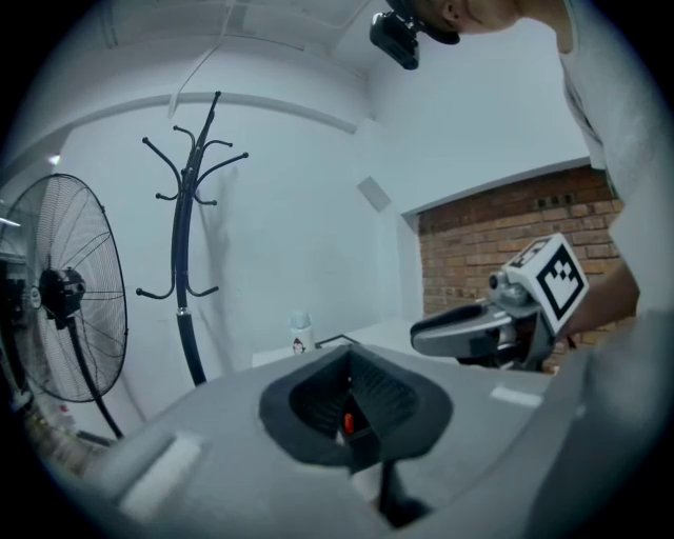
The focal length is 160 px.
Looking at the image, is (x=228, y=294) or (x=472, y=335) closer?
(x=472, y=335)

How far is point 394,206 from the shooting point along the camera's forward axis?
914 millimetres

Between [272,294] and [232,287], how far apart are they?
0.588 ft

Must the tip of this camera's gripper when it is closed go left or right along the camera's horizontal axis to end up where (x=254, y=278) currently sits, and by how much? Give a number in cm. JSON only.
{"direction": "left", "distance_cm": 40.1}

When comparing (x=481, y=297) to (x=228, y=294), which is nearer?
(x=228, y=294)

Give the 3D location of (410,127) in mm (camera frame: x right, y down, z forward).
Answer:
(430, -887, 774)

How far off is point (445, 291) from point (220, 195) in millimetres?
1279

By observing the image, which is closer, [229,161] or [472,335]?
[472,335]

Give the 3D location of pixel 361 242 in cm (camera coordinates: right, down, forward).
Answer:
(11.6, -14.6, 94.9)

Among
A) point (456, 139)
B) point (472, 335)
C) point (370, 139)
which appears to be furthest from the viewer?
point (370, 139)

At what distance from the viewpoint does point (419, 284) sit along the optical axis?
3.169 ft

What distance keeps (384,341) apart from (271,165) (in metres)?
1.010

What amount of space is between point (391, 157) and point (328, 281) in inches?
36.12

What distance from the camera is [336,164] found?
0.896m

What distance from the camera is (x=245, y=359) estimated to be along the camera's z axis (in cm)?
59.8

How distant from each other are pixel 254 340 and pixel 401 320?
0.770m

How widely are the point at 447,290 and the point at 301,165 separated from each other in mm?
1092

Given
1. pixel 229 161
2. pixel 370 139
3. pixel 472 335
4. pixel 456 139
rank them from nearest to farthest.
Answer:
pixel 472 335, pixel 229 161, pixel 456 139, pixel 370 139

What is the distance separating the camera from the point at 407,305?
0.904 meters

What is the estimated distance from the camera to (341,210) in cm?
89.4

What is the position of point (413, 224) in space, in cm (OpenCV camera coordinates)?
(46.2, -27.5, 97.1)

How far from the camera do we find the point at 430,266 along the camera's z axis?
92.3 centimetres

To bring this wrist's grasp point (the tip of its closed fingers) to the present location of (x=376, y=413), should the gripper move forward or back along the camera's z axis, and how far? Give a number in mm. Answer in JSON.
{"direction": "back", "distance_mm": 44}

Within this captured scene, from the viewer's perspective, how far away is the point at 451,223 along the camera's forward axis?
0.790 metres

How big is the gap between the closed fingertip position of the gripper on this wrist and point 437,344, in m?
0.098

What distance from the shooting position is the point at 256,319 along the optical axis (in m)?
0.642

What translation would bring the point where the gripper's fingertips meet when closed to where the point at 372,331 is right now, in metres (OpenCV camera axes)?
(0.139, 0.266, 0.636)
